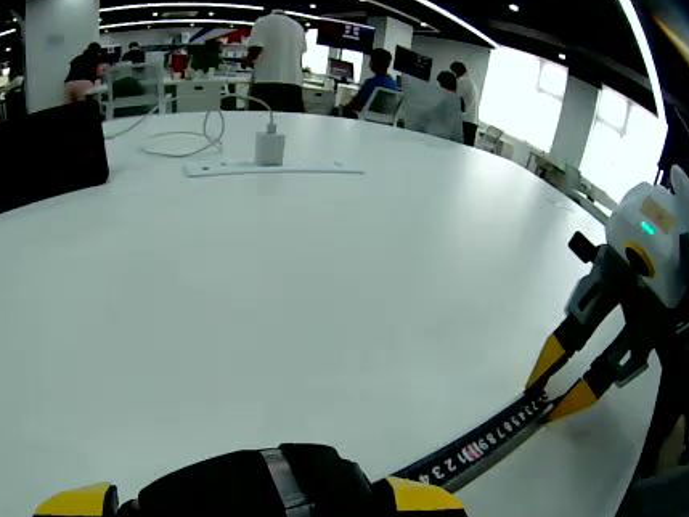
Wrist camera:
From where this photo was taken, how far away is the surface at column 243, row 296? 24.9 cm
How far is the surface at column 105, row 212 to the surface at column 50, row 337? 19.7 cm
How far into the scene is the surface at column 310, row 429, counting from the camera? 16.9 cm
